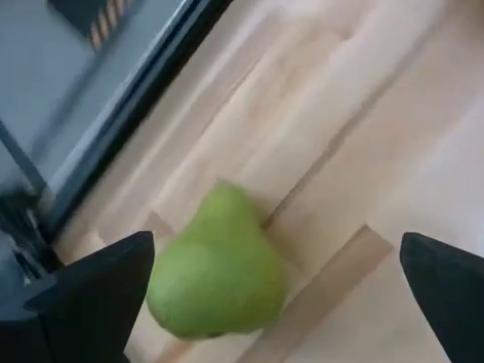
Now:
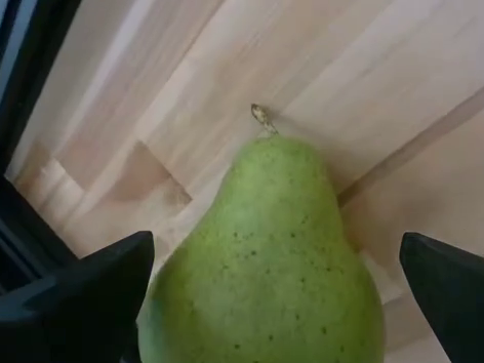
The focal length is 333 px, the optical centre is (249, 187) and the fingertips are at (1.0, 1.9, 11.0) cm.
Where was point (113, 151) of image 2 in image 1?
[135, 217]
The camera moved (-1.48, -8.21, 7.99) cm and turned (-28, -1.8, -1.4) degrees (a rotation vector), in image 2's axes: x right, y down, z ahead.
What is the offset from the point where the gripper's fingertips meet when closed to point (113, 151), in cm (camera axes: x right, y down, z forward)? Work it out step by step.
In image 1: (135, 217)
Lens distortion: small
Corrected for the turn = (135, 217) rotated by (28, 1.8, 1.4) degrees = (139, 44)
Shift in y = 44 - 151 = -107 px
Pixels from centre = 44 - 187 = -143 px
Depth = (focal length * move down - pixels from centre * move ahead) / shift = (333 * (-8.21) - (-143) * 7.99) / (-107) = (-2733.93 - (-1142.57)) / (-107) = -1591.36 / (-107) = 14.9 cm
Right of the camera = (x - centre x) * depth / focal length = (113 - 249) * 14.9 / 333 = -6.1 cm
Down from the camera = (y - centre y) * depth / focal length = (151 - 187) * 14.9 / 333 = -1.6 cm
From the fingertips = (right, down, depth) - fingertips = (-6.1, -1.6, 14.9) - (1.0, 1.9, 11.0) = (-7.1, -3.5, 3.9) cm
Between the fingers? no
